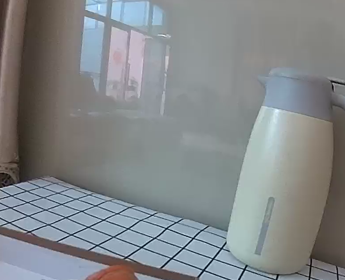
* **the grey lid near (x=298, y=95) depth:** 40.9 centimeters
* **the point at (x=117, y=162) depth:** 65.9 centimeters
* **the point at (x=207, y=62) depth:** 57.6 centimeters
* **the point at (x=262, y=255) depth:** 41.6 centimeters
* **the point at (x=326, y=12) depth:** 48.5 centimeters
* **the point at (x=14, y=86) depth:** 69.1 centimeters
